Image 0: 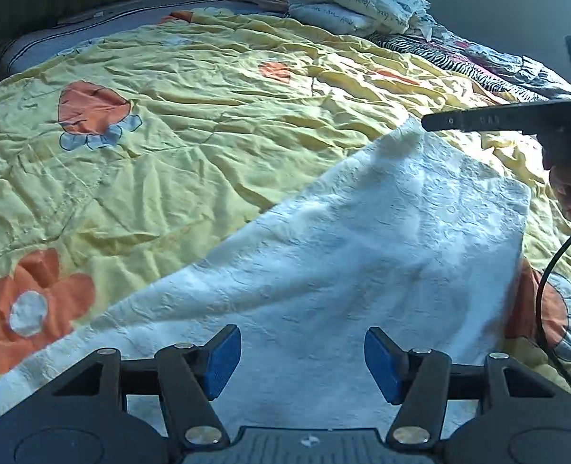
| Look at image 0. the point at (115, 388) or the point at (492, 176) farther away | the point at (492, 176) |
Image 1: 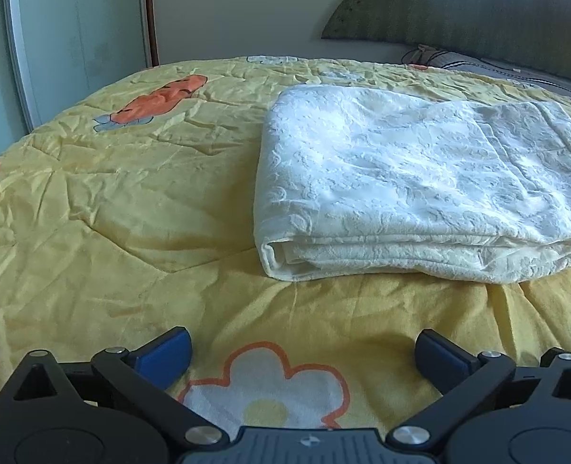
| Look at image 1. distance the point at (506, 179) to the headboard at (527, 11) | 153.7 centimetres |
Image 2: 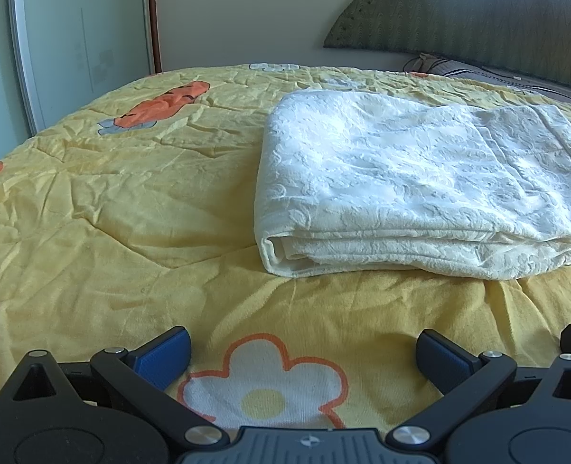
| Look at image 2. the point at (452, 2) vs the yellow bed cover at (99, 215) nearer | the yellow bed cover at (99, 215) |
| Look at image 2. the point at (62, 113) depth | 87.3 centimetres |
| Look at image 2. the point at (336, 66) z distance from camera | 137.4 centimetres |
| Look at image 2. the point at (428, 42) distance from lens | 124.1 centimetres |
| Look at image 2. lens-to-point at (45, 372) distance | 7.2 centimetres |
